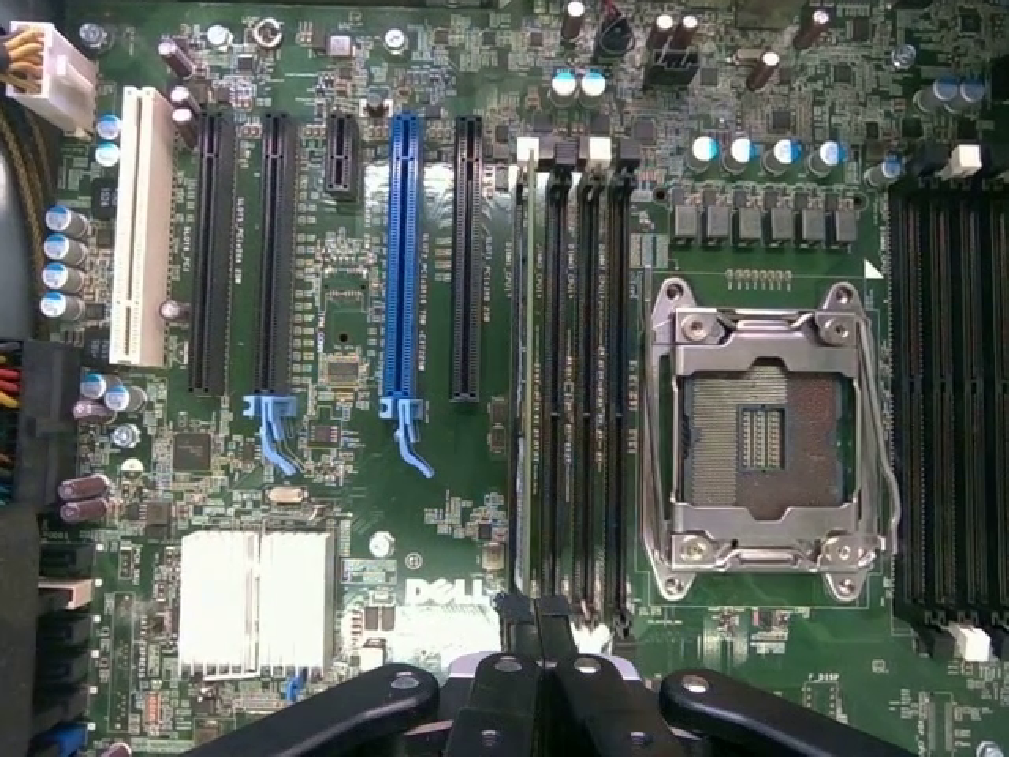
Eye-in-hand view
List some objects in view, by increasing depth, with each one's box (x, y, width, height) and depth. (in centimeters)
blue PCI slot: [380, 114, 54, 364]; 18.8 cm
white PCI slot: [109, 87, 64, 280]; 18.8 cm
cylindrical capacitor: [104, 385, 43, 28]; 19.0 cm
cylindrical capacitor: [39, 292, 48, 30]; 19.0 cm
cylindrical capacitor: [57, 473, 53, 29]; 19.1 cm
cylindrical capacitor: [41, 262, 46, 31]; 19.1 cm
cylindrical capacitor: [43, 233, 45, 32]; 19.1 cm
cylindrical capacitor: [158, 39, 37, 41]; 19.2 cm
black RAM slot: [255, 114, 43, 280]; 19.2 cm
cylindrical capacitor: [60, 497, 50, 27]; 19.2 cm
cylindrical capacitor: [44, 205, 46, 35]; 19.2 cm
black PCI slot: [188, 112, 48, 284]; 19.4 cm
cylindrical capacitor: [746, 50, 34, 41]; 19.5 cm
cylindrical capacitor: [793, 8, 38, 42]; 19.6 cm
black RAM slot: [325, 112, 36, 91]; 19.6 cm
cylindrical capacitor: [722, 137, 32, 38]; 19.7 cm
cylindrical capacitor: [686, 136, 33, 36]; 19.7 cm
black RAM slot: [449, 117, 35, 285]; 19.9 cm
cylindrical capacitor: [913, 77, 46, 37]; 20.0 cm

